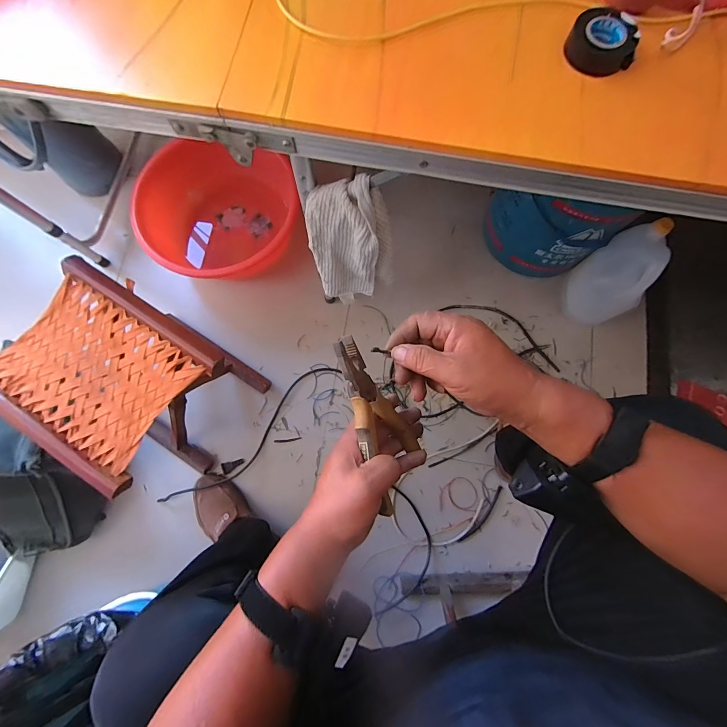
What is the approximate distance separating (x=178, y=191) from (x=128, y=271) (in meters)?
0.256

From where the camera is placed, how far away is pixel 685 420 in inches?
29.87

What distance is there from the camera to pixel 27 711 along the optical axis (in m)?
0.496

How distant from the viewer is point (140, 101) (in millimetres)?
329

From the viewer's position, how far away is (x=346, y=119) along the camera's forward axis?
1.043ft

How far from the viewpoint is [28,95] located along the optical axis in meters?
0.343

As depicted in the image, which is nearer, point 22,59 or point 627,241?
point 22,59

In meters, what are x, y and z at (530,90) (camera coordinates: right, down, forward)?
(0.159, -0.260, 0.322)

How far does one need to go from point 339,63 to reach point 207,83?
13.0 cm

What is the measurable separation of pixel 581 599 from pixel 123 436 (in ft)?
2.046

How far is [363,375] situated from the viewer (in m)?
0.325

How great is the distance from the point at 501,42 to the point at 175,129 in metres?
0.340

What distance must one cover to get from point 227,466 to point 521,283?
81.8cm

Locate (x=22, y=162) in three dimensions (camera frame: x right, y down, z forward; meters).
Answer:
(-0.746, -0.440, 0.741)

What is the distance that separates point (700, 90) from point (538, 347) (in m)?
0.546

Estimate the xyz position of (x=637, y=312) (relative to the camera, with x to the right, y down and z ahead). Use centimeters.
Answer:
(64.0, -11.8, 79.2)

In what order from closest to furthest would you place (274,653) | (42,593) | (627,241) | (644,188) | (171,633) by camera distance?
1. (274,653)
2. (644,188)
3. (171,633)
4. (627,241)
5. (42,593)

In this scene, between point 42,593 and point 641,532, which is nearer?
point 641,532

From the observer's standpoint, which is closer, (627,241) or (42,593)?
(627,241)

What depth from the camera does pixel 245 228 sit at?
2.905 ft

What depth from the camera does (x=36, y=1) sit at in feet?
1.193

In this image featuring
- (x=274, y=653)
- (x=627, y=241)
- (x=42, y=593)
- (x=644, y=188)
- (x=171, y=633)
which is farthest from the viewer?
(x=42, y=593)

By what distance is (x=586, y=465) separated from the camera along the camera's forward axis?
273mm
